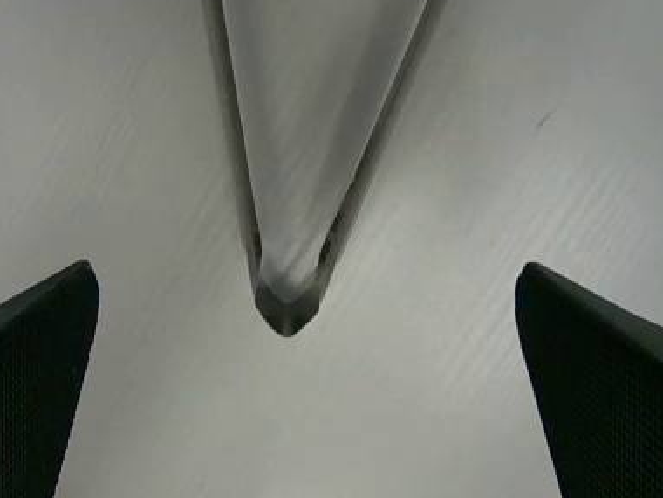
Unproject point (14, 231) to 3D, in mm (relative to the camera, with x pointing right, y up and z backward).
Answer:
(-117, 7, -251)

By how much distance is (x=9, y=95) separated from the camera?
0.759 ft

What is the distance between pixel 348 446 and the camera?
0.928 ft

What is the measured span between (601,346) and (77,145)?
0.626 ft

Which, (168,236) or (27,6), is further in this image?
(168,236)

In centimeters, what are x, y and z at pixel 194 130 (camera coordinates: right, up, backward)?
(-4.7, 4.1, -23.5)

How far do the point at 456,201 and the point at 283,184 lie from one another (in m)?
0.061

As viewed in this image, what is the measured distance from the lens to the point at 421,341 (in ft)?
0.866

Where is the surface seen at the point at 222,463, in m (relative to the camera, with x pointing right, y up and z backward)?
(-0.045, -0.088, -0.288)

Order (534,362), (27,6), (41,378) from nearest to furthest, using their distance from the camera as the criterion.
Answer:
1. (41,378)
2. (534,362)
3. (27,6)

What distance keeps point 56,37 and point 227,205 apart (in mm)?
81

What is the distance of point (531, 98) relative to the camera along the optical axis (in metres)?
0.228

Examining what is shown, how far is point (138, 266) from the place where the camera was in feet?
0.837

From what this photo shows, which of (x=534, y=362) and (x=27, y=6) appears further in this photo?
(x=27, y=6)

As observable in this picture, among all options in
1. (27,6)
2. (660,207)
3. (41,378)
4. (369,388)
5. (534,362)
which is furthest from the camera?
(369,388)

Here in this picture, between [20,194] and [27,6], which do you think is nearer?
[27,6]

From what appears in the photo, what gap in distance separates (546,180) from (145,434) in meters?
0.186

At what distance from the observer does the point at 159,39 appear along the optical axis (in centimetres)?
22.3

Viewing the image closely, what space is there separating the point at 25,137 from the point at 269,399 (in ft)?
0.441

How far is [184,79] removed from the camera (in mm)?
228

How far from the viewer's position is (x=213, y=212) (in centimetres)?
24.6

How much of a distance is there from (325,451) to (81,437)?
0.329ft

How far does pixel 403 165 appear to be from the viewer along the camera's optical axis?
0.238 meters
